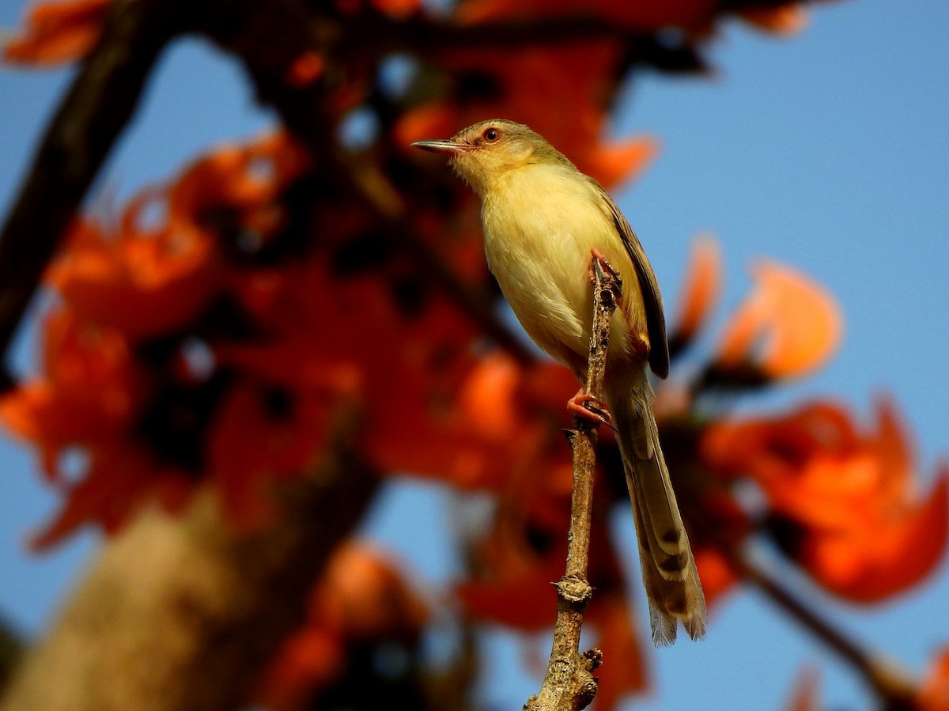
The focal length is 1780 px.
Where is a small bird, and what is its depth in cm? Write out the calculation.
Pixel: (560, 323)
Endpoints: (499, 119), (704, 635)
Size in the image = sqrt((704 - 499)^2 + (635 - 119)^2) = 555 px
Physical size: about 12.7 cm
Distance = focal length * physical size / size in the image = 1780 * 12.7 / 555 = 40.7 cm
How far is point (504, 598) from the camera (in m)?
0.57
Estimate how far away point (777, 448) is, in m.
0.58
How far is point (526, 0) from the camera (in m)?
0.55
